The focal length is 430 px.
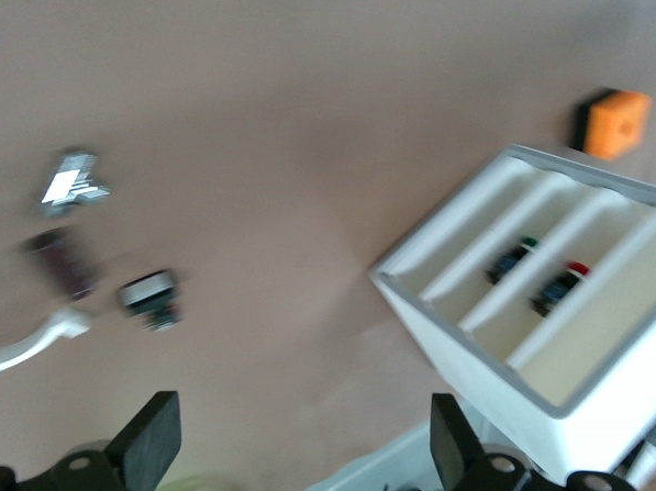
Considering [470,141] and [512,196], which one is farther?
[512,196]

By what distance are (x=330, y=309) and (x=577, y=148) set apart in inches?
18.76

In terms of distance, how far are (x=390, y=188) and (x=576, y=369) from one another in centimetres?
28.8

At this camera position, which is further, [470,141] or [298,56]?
[470,141]

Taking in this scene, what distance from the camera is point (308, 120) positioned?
1.465 ft

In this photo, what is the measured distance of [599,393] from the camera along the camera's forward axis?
0.388m

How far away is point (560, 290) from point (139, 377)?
20.54 inches

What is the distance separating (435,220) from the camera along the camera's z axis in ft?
1.931

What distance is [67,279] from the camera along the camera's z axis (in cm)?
38.1

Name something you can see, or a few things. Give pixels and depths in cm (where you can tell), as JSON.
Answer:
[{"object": "cabinet", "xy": [547, 317]}, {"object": "red-capped button", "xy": [558, 287], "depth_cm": 53.1}]

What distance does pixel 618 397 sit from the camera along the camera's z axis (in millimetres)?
427

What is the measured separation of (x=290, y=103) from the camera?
429 millimetres

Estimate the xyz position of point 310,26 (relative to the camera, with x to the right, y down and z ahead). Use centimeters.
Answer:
(-1.6, -20.5, 40.3)

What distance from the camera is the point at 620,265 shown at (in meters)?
0.446

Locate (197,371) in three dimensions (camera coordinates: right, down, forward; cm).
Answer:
(-16.3, 15.7, 52.6)

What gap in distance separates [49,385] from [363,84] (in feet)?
1.495

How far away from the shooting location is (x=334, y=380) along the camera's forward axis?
67.2 cm

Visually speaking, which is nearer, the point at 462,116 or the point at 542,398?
the point at 542,398
